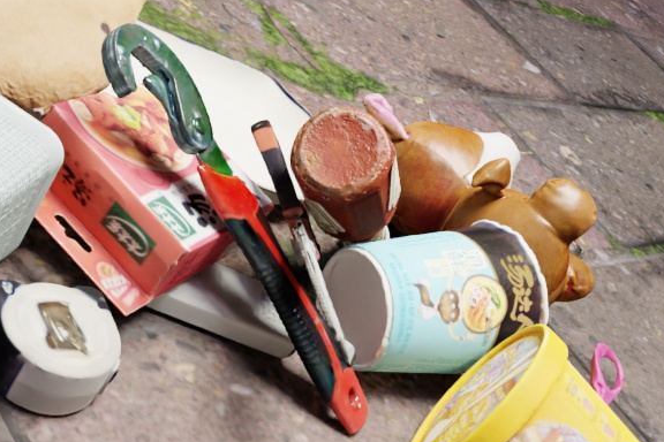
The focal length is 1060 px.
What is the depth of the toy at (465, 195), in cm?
80.3
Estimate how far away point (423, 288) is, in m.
0.632
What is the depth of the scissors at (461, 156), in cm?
96.7
